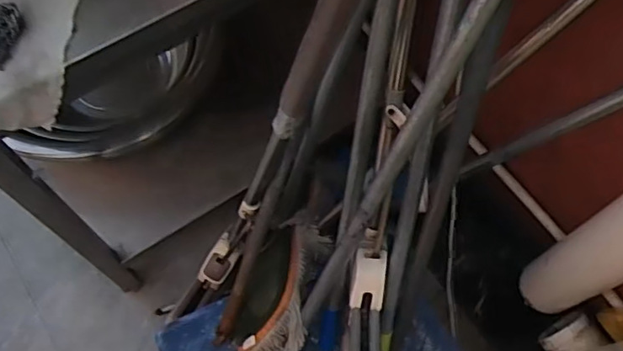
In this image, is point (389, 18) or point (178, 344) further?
point (178, 344)

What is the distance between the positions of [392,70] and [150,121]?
67.0 centimetres

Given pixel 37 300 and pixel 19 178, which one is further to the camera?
pixel 37 300

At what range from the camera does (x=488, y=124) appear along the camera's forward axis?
3.588 ft

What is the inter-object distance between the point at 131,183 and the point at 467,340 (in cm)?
84.5

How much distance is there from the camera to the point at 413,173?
75.4cm

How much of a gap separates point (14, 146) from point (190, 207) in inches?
14.47

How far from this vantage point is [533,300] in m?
1.10

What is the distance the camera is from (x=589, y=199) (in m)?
1.03

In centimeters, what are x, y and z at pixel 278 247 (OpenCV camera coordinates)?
(-6.2, 13.3, 105.2)

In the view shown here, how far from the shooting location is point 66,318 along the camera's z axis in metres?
1.25

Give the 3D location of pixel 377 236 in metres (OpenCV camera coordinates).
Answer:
(0.099, 0.092, 0.856)

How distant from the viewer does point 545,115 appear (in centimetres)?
103.3

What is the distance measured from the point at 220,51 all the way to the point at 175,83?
0.416 ft

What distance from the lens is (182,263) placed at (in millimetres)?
1252

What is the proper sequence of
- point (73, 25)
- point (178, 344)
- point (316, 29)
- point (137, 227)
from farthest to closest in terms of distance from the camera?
point (137, 227)
point (178, 344)
point (73, 25)
point (316, 29)

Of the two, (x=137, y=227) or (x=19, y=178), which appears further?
(x=137, y=227)

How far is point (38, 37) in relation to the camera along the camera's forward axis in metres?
0.59

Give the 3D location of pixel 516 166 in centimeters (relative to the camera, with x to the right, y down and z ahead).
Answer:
(40.3, -1.7, 113.5)

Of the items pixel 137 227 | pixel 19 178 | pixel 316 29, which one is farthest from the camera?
pixel 137 227

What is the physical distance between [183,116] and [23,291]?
529mm

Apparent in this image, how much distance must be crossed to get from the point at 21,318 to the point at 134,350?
256 mm

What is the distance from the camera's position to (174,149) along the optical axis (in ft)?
4.04
